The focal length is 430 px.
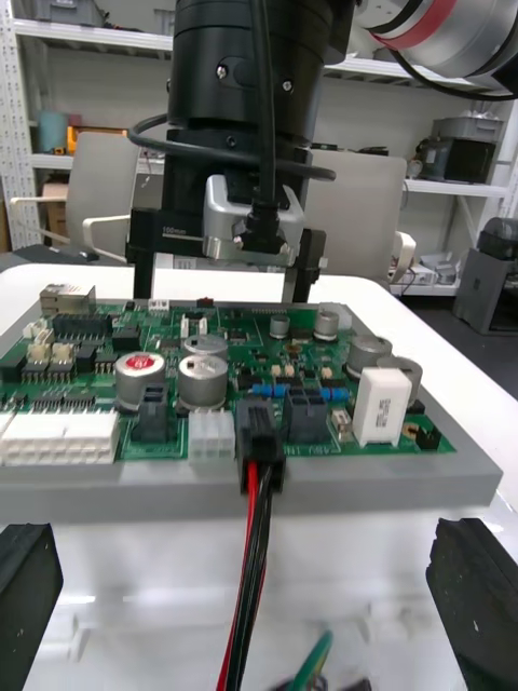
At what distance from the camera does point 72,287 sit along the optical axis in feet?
0.785

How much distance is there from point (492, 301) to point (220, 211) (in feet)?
9.390

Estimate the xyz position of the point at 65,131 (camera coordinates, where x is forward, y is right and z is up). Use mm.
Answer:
(2331, -1056, 1184)

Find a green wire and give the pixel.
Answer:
(316,662)

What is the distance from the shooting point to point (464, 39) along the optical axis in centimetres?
29.4

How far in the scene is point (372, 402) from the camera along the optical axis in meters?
0.146

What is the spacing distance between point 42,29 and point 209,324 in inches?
98.98

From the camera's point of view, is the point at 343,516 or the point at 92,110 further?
the point at 92,110

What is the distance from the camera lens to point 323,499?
135mm

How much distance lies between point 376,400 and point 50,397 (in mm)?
122

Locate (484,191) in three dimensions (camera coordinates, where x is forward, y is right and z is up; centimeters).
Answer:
(263.2, 143.3, 95.7)

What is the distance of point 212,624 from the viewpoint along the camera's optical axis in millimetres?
144

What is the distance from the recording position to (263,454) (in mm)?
124

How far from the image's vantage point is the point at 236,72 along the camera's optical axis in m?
0.201

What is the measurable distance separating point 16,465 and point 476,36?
0.376 m

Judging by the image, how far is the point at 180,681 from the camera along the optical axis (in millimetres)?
179

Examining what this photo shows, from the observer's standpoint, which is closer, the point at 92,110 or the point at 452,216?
the point at 92,110

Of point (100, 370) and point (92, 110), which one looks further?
point (92, 110)
